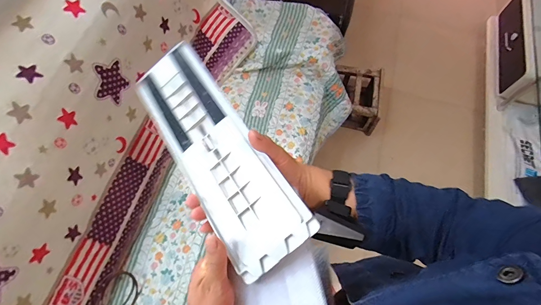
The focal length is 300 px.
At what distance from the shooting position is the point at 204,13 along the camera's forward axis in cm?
112.8

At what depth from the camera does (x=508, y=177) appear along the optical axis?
1392 millimetres

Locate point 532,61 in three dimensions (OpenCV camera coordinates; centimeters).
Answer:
(112.6, -39.1, 130.2)

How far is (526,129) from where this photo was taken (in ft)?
4.81

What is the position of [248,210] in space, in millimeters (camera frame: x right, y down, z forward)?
(-26, 67, 349)

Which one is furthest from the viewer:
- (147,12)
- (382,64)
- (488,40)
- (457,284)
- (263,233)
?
(382,64)

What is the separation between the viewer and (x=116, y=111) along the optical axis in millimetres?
887

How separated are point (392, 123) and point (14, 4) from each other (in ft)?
5.24

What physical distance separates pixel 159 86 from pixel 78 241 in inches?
25.03

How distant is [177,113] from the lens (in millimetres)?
427

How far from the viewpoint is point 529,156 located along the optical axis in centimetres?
142.2

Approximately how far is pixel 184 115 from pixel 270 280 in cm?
24.3

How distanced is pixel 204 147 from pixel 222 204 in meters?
0.08

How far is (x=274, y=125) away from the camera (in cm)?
118.2

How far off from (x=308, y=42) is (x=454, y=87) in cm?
99.5

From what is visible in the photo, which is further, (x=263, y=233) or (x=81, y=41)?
(x=81, y=41)

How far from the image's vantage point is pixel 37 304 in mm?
754

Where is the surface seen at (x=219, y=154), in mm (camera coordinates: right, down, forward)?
(-65, 3, 392)

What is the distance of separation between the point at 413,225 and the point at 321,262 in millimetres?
143

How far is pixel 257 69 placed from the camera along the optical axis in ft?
4.08

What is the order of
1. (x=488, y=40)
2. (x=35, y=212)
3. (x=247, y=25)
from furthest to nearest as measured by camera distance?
1. (x=488, y=40)
2. (x=247, y=25)
3. (x=35, y=212)

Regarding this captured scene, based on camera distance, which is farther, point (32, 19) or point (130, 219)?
point (130, 219)

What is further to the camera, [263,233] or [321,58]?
[321,58]
